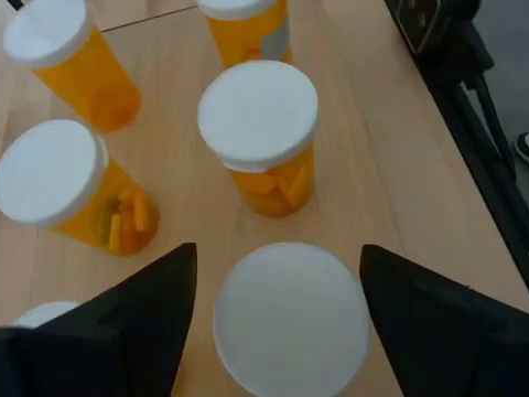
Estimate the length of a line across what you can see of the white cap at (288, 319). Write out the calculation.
Actual size ≈ 3.8 cm
Edges: (214, 319), (368, 319)
Size in pixels = 368 − 214 = 154 px
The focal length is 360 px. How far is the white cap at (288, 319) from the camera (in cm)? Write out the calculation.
Depth = focal length × actual size ÷ size in pixels = 360 × 3.8 ÷ 154 = 8.9 cm
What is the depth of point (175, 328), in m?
0.083
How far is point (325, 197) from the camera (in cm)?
19.4
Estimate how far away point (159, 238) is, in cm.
19.7
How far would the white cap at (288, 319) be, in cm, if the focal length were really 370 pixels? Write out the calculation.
Depth = focal length × actual size ÷ size in pixels = 370 × 3.8 ÷ 154 = 9.1 cm
